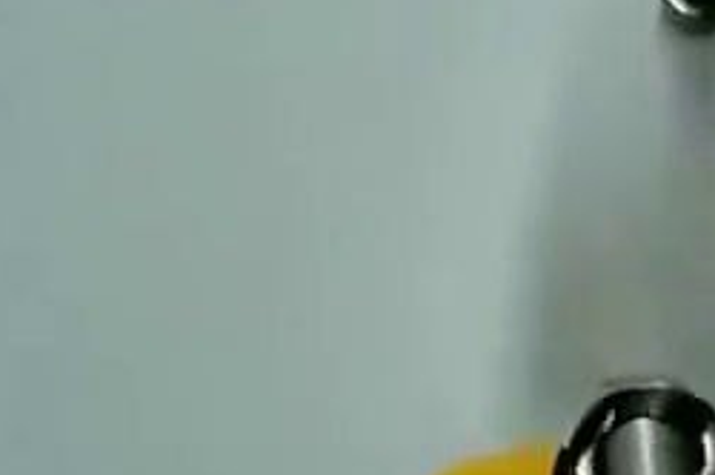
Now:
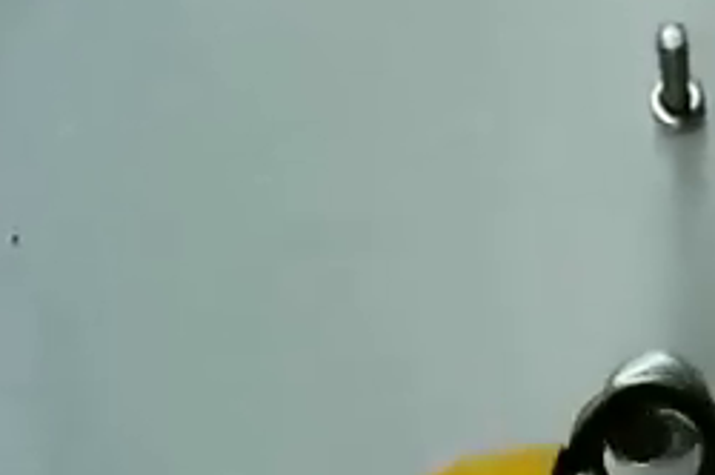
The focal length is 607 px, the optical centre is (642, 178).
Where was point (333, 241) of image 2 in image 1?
[207, 164]
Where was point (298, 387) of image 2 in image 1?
[170, 360]
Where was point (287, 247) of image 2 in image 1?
[155, 170]
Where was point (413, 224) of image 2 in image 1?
[308, 143]
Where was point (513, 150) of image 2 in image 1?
[452, 40]
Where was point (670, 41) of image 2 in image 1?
out of view
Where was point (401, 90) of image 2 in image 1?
out of view
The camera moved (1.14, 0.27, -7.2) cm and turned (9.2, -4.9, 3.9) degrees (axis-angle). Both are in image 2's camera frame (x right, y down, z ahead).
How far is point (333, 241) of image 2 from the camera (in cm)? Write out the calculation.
Match in image 1: (207, 164)
Lens distortion: too large to triangulate
Estimated depth ≈ 23.2 cm
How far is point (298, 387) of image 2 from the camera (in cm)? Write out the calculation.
Match in image 1: (170, 360)
Lens distortion: too large to triangulate
Estimated depth ≈ 21.7 cm
